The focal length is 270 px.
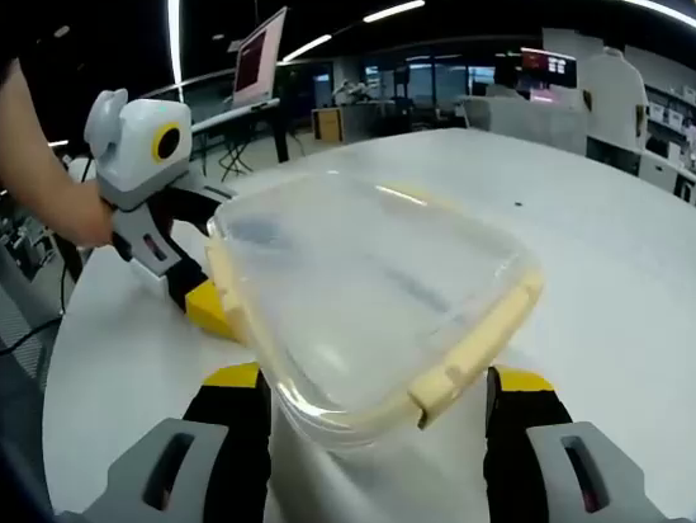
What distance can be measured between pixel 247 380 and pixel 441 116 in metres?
5.105

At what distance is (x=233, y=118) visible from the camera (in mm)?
477

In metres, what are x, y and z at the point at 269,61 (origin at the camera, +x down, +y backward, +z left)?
(-0.459, -0.480, 0.196)

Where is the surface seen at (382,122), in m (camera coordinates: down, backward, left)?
(-2.664, -4.645, -0.619)

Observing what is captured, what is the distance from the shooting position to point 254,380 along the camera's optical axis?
91 millimetres

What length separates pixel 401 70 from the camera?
158.95 inches

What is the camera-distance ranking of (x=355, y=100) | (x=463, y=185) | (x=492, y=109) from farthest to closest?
1. (x=355, y=100)
2. (x=492, y=109)
3. (x=463, y=185)

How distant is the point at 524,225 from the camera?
0.245m

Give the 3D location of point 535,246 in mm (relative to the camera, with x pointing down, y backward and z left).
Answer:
(-12, -211, -178)

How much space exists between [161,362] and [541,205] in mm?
439

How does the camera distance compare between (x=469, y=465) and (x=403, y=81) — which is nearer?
(x=469, y=465)

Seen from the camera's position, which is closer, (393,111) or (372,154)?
(372,154)

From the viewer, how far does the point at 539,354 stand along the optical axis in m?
0.125

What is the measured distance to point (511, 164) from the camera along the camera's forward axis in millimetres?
443

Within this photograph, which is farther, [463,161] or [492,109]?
[492,109]

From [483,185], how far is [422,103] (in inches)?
192.20

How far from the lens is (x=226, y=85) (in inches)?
168.07

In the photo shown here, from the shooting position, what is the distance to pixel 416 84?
408.9 cm

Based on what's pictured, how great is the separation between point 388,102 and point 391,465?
5.363 metres

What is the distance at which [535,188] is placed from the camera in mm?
331

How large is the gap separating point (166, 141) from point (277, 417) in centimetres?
18.3

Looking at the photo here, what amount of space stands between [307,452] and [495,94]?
8.044ft

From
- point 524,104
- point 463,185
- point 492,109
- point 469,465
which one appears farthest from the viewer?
point 492,109
